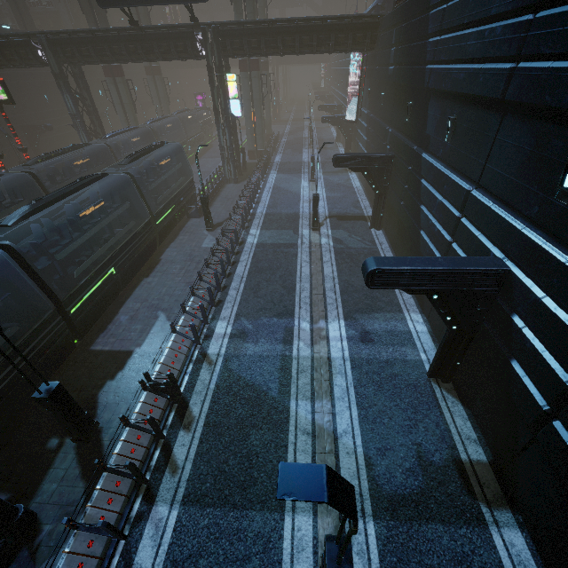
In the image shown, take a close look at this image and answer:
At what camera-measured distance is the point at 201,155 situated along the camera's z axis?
4412 cm

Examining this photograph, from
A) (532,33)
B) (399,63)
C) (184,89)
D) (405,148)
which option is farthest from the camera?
(184,89)

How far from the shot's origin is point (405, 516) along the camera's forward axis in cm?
722

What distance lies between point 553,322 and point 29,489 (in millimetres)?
13912

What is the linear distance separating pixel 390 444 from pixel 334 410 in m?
1.89

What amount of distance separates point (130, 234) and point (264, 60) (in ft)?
120

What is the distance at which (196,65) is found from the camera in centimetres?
6756

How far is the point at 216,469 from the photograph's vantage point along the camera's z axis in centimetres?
823

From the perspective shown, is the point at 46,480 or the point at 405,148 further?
the point at 405,148

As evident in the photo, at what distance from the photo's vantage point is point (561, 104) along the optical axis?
5.89 m

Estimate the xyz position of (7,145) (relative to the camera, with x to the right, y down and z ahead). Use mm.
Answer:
(-31485, -15818, 32344)

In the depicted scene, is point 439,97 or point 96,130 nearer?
point 439,97

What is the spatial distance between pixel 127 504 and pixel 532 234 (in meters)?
12.2

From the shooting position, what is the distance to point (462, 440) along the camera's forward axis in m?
8.63

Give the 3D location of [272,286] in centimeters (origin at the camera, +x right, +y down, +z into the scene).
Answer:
(-64, 12, 1512)

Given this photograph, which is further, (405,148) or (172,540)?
(405,148)

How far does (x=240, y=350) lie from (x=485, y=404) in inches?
335

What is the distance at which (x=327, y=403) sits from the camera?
9711 millimetres

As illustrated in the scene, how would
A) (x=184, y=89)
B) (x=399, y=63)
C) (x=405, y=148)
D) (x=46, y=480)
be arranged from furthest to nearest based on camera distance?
(x=184, y=89) > (x=399, y=63) > (x=405, y=148) > (x=46, y=480)

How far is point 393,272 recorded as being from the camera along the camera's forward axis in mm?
7500

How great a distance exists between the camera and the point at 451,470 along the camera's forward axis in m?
8.00

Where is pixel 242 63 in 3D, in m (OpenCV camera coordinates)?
(-4.45, -23.76, 30.59)

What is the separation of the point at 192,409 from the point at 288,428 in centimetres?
337
